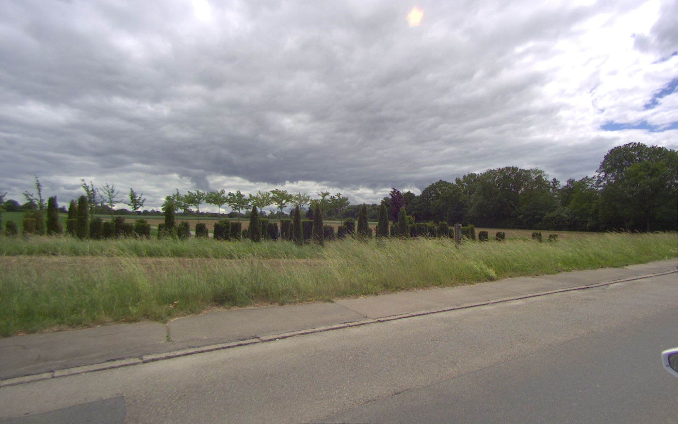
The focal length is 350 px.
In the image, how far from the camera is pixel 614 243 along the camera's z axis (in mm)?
15078

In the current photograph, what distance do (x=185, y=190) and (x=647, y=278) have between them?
27427mm

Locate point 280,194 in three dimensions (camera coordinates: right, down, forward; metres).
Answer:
(-4.73, -1.54, 27.17)

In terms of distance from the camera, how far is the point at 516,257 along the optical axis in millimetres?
11287

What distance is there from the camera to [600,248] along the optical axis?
14.3 meters

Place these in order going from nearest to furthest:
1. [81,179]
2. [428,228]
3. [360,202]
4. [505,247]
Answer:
[505,247], [360,202], [428,228], [81,179]

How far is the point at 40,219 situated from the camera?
82.7 feet

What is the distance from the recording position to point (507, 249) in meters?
12.1

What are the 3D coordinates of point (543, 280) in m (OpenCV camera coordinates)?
(5.30, 1.66, 9.12)

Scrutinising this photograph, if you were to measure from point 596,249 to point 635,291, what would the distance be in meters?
6.43

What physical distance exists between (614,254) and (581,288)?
748 centimetres

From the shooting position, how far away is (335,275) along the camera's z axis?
7796 mm

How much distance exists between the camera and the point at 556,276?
979cm

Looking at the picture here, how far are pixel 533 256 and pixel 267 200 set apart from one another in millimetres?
20150

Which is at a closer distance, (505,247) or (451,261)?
(451,261)

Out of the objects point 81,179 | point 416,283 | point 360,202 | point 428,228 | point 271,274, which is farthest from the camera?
point 81,179

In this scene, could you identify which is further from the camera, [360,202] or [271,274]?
[360,202]

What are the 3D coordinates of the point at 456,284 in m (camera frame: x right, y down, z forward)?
(2.86, 1.67, 8.64)

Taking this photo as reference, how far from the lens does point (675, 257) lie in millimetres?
15178

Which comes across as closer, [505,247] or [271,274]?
[271,274]

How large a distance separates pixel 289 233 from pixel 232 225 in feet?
12.5

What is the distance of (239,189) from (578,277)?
75.2ft

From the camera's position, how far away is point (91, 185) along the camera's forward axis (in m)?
27.2
